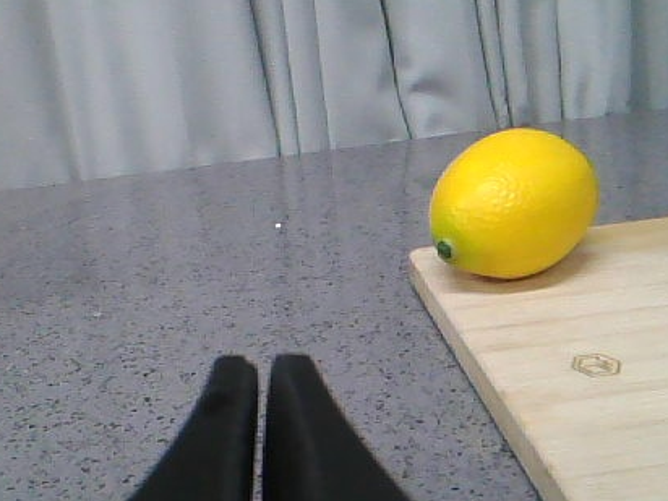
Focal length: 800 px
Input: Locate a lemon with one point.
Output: column 514, row 201
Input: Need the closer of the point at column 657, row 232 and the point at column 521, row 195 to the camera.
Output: The point at column 521, row 195
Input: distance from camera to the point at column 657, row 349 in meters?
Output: 0.323 meters
